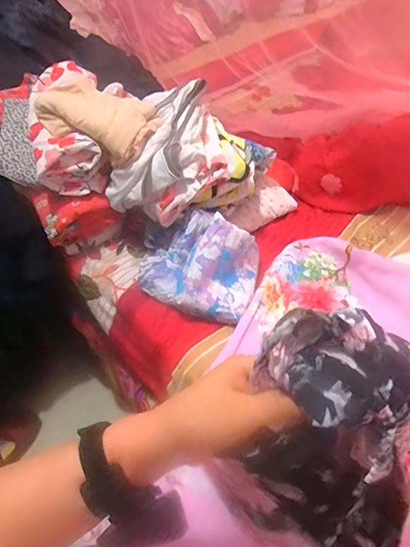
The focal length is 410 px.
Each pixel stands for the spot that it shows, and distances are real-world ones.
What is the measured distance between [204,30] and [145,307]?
3.868ft

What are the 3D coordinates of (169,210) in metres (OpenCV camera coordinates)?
(-0.056, -0.098, 0.645)

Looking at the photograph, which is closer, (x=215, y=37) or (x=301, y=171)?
(x=301, y=171)

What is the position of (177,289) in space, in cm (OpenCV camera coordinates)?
(-4.3, 2.4, 63.8)

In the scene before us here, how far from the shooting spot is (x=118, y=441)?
1.015 ft

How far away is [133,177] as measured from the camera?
0.64 m

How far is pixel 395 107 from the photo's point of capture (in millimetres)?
697

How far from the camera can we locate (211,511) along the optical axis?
0.47 meters

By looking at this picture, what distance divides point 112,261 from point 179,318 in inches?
6.90

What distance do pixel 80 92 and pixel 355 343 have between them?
0.64m

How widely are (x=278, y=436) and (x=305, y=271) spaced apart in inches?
16.83

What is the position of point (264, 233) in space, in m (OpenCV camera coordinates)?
(0.109, -0.074, 0.763)

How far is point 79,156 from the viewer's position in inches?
25.38

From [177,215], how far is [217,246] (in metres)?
0.09

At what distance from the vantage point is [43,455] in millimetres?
322

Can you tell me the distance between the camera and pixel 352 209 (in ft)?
2.50

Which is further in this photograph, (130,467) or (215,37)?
(215,37)

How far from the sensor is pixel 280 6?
1502mm

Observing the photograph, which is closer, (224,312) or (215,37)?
(224,312)

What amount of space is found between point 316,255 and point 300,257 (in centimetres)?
2.6

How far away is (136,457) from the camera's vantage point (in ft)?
0.99

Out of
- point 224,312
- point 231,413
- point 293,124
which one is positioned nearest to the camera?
point 231,413

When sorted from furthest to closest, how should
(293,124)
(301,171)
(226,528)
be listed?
(293,124) > (301,171) > (226,528)
